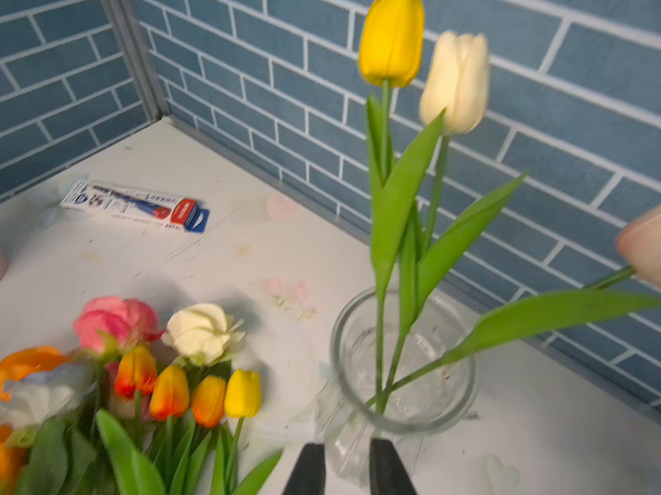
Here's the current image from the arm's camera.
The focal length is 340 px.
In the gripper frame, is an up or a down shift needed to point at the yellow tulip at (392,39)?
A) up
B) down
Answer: A
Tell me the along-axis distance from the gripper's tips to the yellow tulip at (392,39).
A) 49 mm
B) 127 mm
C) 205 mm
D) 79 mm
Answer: B
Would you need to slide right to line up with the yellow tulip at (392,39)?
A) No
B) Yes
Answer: B
